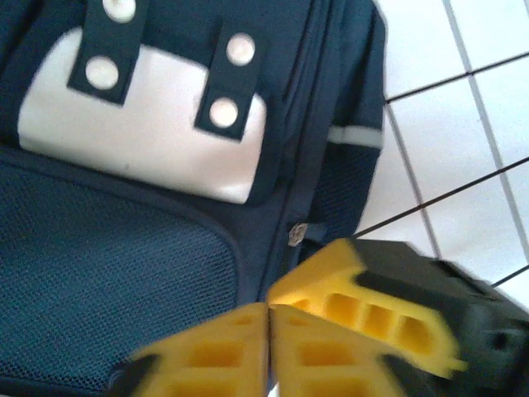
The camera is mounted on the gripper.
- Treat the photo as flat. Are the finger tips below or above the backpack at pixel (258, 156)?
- below
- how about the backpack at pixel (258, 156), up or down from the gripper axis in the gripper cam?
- up
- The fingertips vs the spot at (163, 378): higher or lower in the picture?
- higher
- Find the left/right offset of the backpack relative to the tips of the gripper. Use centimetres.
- left 0.5 cm
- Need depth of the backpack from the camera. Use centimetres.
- 18.1 cm
